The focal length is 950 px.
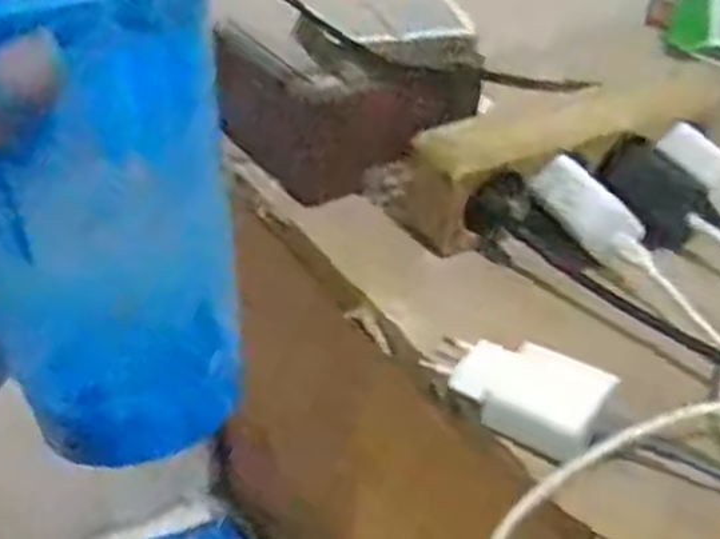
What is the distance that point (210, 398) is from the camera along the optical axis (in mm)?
236

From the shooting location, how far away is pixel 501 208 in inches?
19.75

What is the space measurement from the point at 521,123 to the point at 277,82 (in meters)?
0.136

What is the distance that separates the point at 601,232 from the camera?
0.478 meters

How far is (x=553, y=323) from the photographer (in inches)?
20.86

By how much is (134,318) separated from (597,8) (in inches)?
23.71

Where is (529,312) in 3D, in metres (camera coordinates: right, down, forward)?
(0.094, 0.024, 0.535)

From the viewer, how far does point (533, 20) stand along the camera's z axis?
730 millimetres

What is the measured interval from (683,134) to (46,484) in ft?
1.797

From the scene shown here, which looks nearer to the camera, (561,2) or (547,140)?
(547,140)

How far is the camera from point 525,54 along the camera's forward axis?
74.1cm

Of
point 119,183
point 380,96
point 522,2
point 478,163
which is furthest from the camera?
point 522,2

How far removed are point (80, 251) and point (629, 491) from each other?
0.836 feet

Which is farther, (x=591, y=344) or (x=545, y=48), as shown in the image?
(x=545, y=48)

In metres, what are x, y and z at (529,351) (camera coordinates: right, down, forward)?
(0.071, 0.034, 0.403)

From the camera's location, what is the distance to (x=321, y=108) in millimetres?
530

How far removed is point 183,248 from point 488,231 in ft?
1.007

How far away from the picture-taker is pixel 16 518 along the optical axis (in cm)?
75.1

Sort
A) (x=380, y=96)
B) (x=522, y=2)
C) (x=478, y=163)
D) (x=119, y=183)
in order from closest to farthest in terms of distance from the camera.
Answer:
(x=119, y=183)
(x=478, y=163)
(x=380, y=96)
(x=522, y=2)

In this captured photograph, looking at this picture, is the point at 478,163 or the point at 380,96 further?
the point at 380,96

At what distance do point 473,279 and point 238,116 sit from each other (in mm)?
163

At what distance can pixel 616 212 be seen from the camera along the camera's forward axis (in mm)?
483

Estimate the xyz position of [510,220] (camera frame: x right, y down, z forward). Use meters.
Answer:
(0.079, -0.025, 0.501)
